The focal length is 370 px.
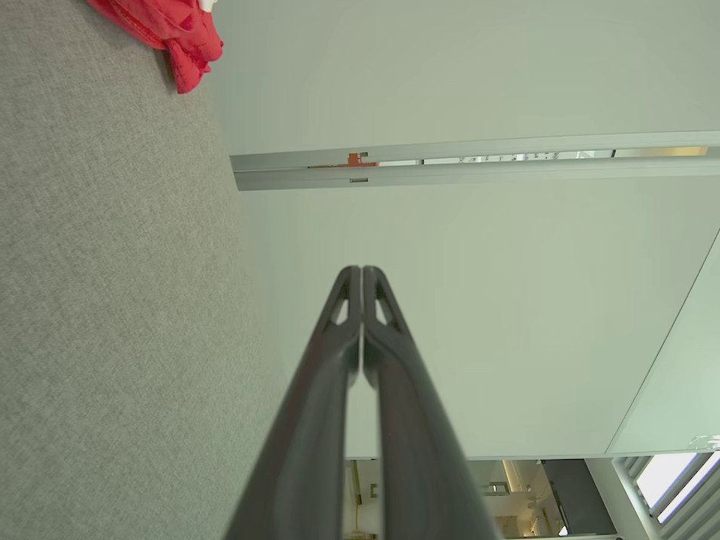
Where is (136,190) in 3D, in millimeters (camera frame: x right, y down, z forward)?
(-134, -48, 213)

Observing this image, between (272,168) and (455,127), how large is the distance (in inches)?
13.52

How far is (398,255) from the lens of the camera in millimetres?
783

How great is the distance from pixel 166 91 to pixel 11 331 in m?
0.185

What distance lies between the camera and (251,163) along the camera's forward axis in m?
0.686

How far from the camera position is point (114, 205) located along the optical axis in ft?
0.637

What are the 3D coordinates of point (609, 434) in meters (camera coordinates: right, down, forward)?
(0.763, 0.505, 1.126)

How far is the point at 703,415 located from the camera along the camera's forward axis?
3.491 feet

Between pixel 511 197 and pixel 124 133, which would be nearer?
pixel 124 133

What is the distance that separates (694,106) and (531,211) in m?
0.300

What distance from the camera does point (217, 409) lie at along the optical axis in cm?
31.2

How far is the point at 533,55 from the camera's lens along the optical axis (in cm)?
56.2

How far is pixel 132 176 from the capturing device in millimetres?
209

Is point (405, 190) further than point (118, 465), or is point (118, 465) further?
point (405, 190)

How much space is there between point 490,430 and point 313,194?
0.910 metres

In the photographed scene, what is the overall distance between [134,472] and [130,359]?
67 millimetres

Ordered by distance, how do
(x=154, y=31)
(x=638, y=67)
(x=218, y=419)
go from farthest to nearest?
(x=638, y=67) → (x=218, y=419) → (x=154, y=31)

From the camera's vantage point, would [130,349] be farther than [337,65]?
No

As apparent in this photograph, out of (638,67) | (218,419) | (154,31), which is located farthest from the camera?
(638,67)

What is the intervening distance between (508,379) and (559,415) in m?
0.238

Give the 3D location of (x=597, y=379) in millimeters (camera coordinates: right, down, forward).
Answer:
(634, 294, 986)

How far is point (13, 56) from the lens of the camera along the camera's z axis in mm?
136

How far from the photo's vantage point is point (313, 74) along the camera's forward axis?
23.30 inches
